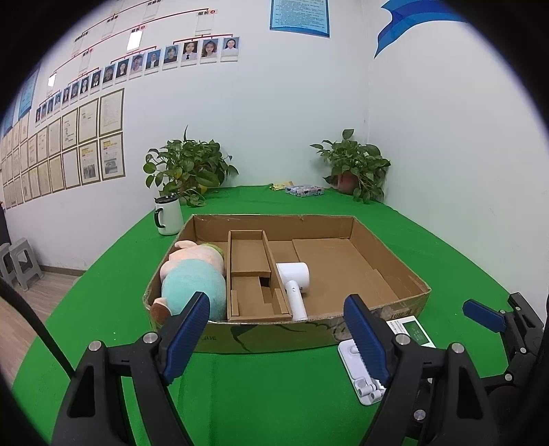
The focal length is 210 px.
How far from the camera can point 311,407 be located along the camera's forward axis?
0.189m

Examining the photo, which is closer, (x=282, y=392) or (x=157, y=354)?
(x=157, y=354)

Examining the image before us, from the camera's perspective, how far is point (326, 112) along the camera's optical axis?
114.0 cm

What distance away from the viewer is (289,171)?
4.242 ft

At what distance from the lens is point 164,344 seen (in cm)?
6.8

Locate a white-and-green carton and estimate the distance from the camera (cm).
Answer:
(415, 331), 24.2 cm

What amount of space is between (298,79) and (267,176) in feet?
2.220

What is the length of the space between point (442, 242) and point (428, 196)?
22.5 centimetres

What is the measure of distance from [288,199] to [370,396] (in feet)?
3.032

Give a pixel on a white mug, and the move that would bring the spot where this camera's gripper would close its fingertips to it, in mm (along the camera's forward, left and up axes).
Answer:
(168, 216), offset (452, 327, 99)

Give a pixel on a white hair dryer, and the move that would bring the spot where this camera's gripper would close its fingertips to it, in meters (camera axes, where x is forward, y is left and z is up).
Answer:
(295,278), offset (0.220, -0.033, -0.034)

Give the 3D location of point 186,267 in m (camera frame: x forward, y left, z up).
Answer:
(0.268, 0.122, -0.040)

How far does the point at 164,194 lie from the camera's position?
950 millimetres

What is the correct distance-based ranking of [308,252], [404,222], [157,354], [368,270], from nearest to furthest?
[157,354] → [368,270] → [308,252] → [404,222]

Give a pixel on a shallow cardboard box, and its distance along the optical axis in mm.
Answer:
(275,338), 248 mm

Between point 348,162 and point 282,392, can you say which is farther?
point 348,162

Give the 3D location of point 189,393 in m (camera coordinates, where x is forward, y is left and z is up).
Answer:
(0.192, 0.107, -0.192)

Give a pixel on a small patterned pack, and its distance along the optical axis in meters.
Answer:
(304, 190), 1.070 meters

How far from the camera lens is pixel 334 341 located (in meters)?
0.270

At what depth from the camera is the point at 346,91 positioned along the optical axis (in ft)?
3.522

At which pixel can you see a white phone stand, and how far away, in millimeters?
(357, 371), 221 millimeters

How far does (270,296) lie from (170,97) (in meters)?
1.361

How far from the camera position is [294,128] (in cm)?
117.9
